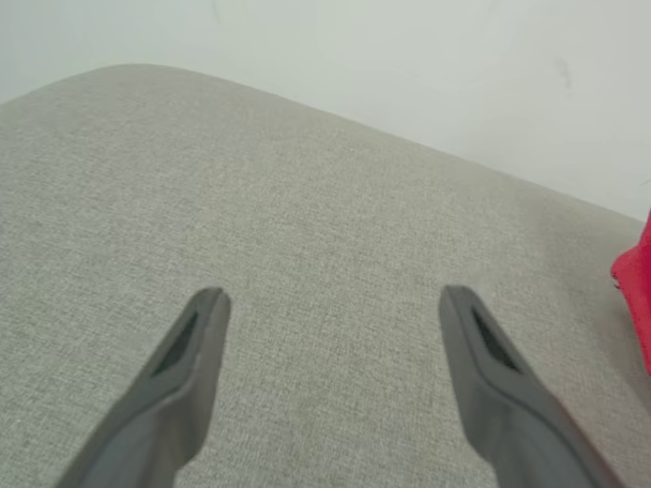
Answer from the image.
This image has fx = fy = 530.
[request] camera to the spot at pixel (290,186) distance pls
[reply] 33.0 centimetres.
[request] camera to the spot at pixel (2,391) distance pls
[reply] 18.7 centimetres.
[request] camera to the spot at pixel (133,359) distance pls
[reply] 20.7 centimetres.
